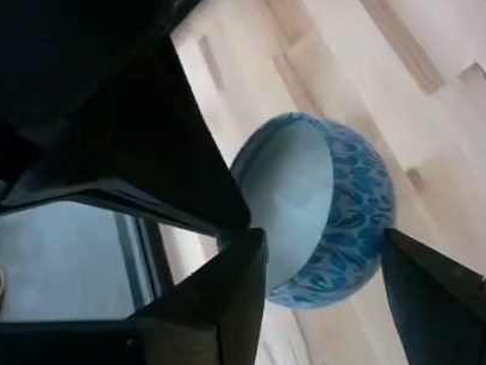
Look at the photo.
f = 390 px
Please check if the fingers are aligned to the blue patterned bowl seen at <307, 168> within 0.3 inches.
No.
